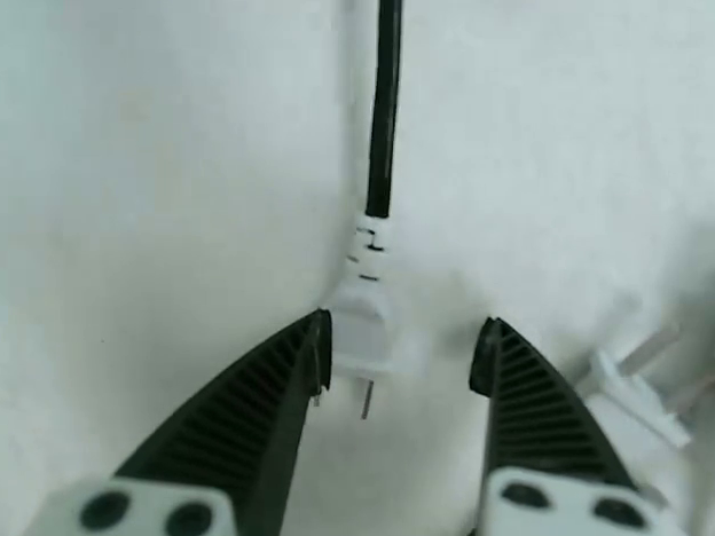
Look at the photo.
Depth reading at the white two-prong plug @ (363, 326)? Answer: 14 centimeters
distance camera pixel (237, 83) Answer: 13 centimeters
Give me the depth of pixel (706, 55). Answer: 11 centimeters
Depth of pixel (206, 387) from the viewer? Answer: 10 centimeters
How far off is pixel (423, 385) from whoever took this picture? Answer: 15 centimeters
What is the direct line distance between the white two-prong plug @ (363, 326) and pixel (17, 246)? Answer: 11 centimeters
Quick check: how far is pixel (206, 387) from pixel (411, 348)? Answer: 6 centimeters
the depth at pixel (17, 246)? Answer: 16 centimeters
